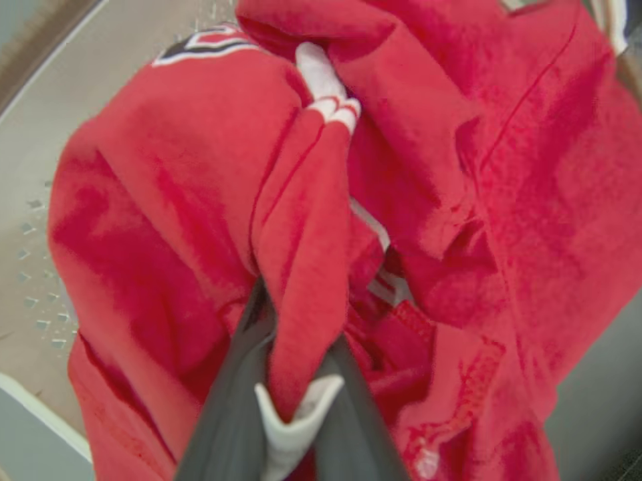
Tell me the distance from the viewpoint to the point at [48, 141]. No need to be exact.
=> Roughly 14 cm.
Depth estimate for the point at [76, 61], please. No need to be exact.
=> Around 13 cm.
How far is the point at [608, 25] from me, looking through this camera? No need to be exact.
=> 14 cm.
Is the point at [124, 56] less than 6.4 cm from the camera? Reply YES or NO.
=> NO
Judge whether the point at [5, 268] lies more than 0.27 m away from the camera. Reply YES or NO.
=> NO
